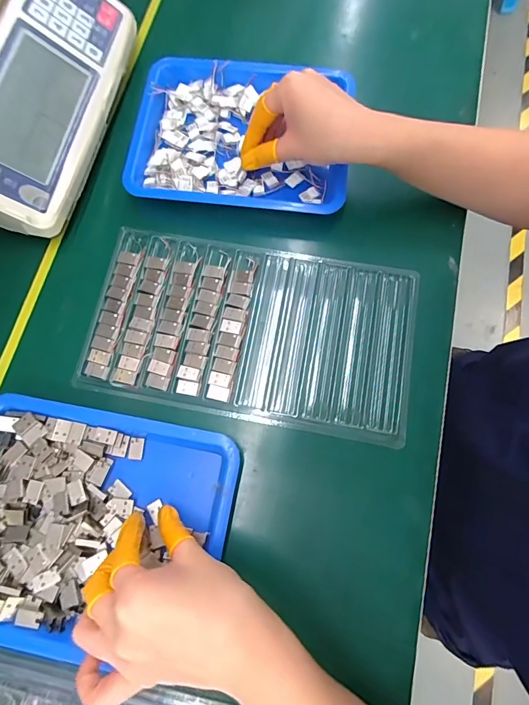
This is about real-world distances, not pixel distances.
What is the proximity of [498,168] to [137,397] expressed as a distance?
370 millimetres

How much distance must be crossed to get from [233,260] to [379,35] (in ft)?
1.07

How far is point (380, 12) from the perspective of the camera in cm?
43.9

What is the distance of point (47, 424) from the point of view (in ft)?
1.04

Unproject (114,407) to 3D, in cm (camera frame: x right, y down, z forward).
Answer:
(-13.4, 4.9, 34.1)

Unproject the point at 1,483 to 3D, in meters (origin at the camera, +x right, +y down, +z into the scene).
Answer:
(-0.212, 0.106, 0.306)

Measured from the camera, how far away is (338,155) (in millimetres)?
327

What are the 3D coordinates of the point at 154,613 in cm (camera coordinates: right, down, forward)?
(-6.2, 14.6, 21.3)

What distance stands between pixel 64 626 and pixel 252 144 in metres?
0.43

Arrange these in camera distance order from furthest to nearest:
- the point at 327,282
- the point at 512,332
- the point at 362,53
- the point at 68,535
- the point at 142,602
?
the point at 512,332
the point at 362,53
the point at 327,282
the point at 68,535
the point at 142,602

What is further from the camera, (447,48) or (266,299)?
(447,48)

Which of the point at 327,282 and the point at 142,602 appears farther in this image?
the point at 327,282

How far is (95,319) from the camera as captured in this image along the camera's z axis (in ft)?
1.16

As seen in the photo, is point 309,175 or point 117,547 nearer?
point 117,547

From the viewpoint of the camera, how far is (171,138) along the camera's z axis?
0.40m

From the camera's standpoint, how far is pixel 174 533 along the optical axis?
0.27m

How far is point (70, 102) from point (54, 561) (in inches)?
16.43

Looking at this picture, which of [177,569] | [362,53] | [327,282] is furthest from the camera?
[362,53]

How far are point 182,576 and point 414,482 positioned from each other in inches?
7.77

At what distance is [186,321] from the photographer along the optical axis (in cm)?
35.1

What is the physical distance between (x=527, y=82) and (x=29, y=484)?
186.4cm

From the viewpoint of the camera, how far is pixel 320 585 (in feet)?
1.02

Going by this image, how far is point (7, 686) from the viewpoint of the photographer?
268mm
